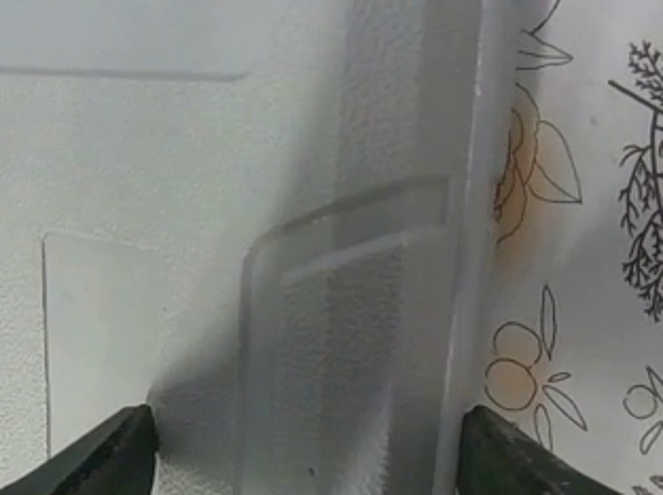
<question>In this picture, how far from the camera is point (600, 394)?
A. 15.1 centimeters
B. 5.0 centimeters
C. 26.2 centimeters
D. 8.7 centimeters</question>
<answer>A</answer>
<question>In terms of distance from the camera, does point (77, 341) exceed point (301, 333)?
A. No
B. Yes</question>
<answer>B</answer>
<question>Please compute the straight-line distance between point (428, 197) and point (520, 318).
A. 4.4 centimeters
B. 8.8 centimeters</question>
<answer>A</answer>
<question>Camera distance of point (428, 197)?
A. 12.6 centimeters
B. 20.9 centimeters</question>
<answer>A</answer>
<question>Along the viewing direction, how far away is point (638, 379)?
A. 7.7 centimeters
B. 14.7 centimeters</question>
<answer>B</answer>
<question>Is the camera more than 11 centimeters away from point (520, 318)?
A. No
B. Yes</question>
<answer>B</answer>
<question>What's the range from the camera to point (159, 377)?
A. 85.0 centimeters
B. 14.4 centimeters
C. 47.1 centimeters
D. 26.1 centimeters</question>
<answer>B</answer>
